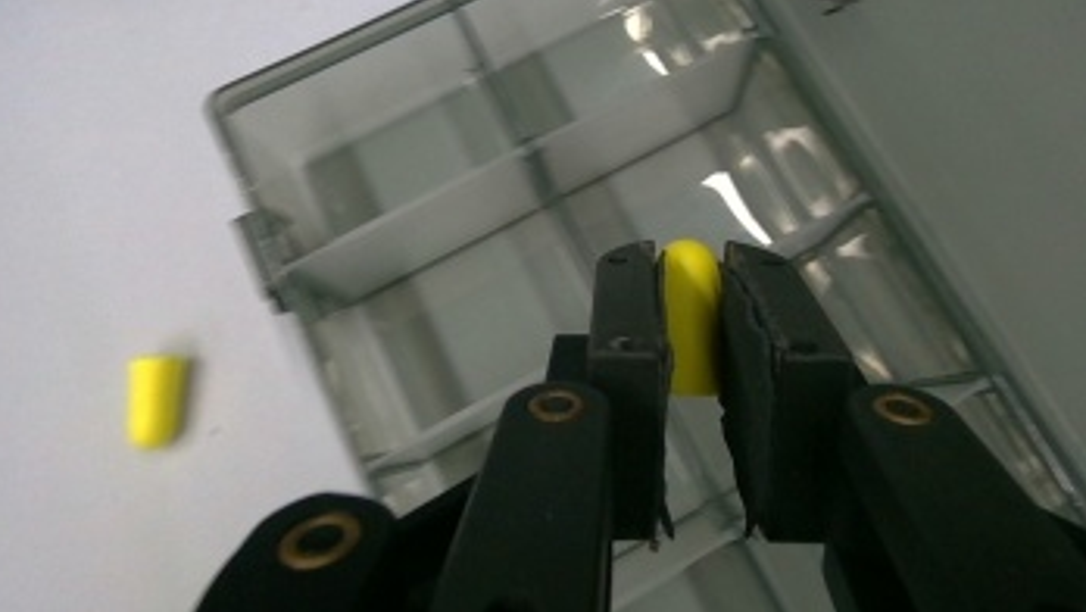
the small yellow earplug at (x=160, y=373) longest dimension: 2.3cm.
